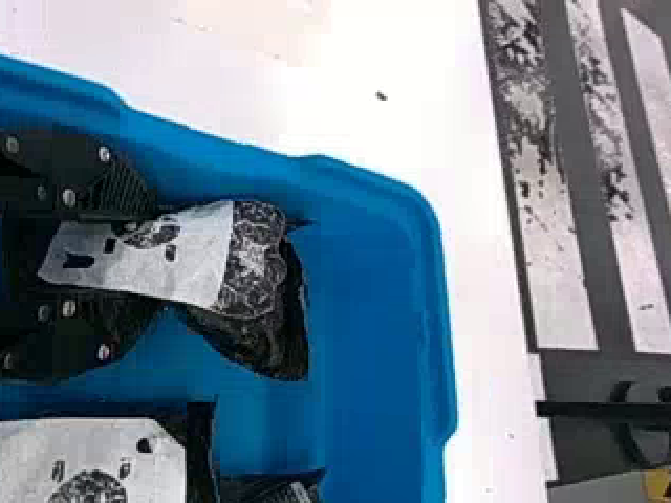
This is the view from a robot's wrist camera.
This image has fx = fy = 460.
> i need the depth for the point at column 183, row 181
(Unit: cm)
18.5 centimetres.
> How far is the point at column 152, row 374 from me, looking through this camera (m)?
I'd say 0.205 metres.
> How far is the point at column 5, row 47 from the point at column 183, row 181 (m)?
Somewhere around 0.121 metres.
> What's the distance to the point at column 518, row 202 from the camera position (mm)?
1819 millimetres or so.
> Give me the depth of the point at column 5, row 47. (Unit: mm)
The depth is 207 millimetres.
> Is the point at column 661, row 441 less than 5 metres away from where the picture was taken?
Yes
